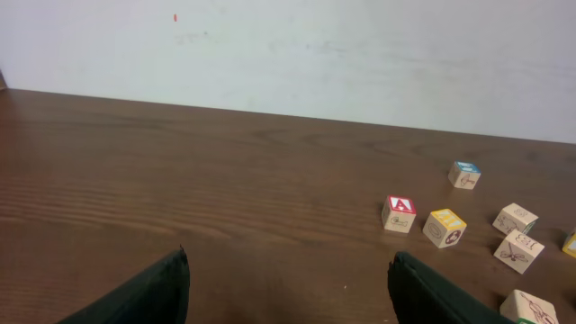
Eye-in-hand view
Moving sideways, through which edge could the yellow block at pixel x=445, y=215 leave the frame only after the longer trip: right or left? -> left
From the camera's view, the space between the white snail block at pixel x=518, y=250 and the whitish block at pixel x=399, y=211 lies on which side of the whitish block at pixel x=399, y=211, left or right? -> right
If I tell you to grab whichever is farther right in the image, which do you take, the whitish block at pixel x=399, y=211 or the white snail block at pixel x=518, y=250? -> the white snail block
